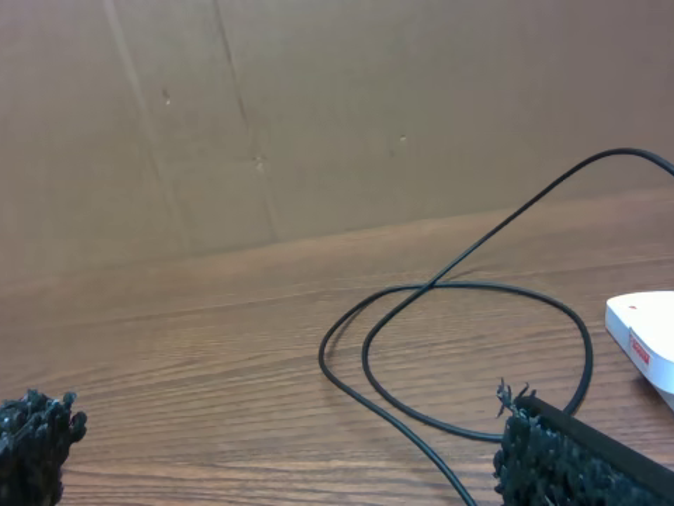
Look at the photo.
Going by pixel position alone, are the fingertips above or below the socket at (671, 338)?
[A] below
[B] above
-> A
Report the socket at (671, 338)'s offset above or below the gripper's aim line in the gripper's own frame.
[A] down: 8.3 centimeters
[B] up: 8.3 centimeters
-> A
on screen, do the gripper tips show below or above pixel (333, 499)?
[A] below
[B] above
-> B
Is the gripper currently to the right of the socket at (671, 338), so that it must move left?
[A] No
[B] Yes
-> A
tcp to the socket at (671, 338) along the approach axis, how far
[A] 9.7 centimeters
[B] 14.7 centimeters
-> B
